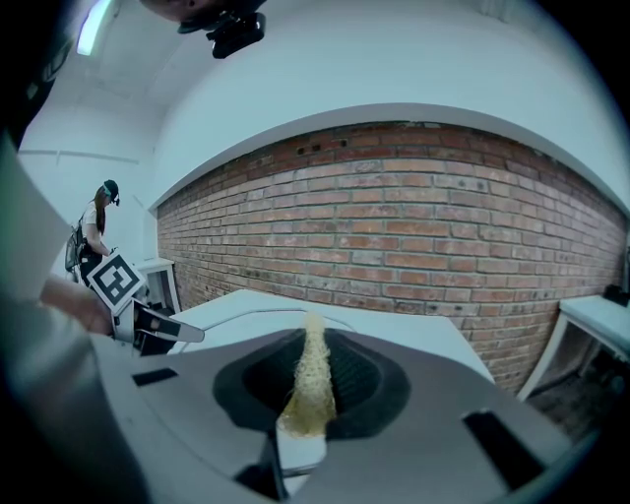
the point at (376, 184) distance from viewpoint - 496 mm
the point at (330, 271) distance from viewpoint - 593 mm
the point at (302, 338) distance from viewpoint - 101 mm
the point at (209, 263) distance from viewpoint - 905 mm
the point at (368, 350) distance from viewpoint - 71 mm
